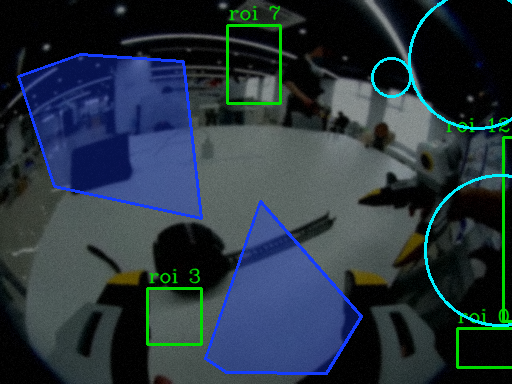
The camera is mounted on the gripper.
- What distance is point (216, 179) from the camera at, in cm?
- 45.3 centimeters
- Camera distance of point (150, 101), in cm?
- 88.8 centimeters
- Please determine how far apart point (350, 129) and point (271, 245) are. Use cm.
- 484.4 centimeters
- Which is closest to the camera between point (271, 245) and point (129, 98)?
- Point (271, 245)
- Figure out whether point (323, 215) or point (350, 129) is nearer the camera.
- Point (323, 215)
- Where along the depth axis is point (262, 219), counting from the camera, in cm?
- 33.5 centimeters
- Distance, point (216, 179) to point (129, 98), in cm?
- 488.9 centimeters
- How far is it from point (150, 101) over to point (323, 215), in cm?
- 123.2 centimeters
